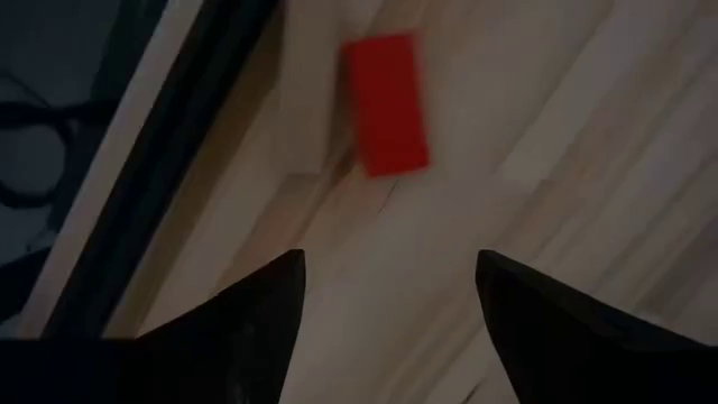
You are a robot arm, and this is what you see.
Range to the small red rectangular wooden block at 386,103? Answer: 15.9 cm
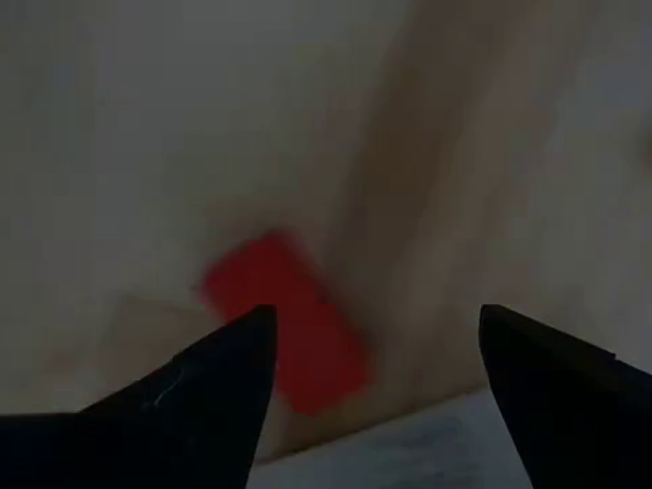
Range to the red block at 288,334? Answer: 14.5 cm
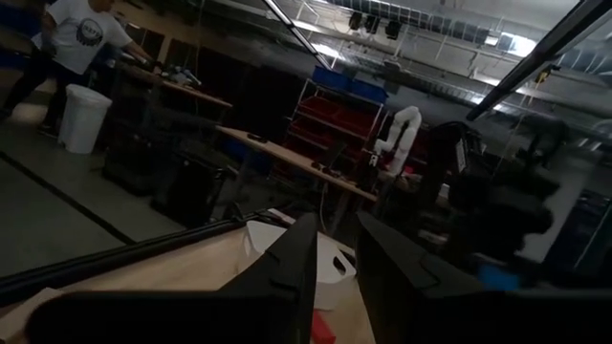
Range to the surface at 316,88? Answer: 423.5 cm
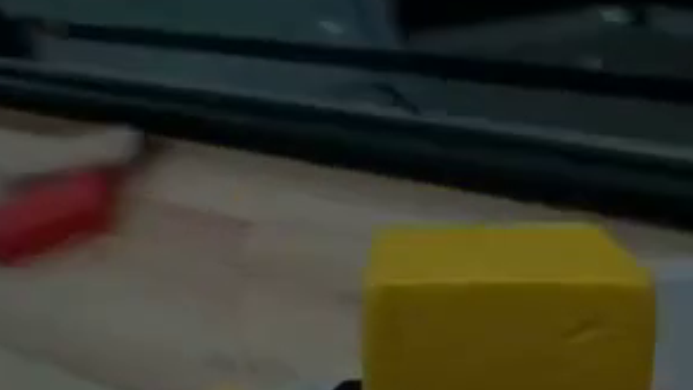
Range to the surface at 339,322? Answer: 29.7 cm
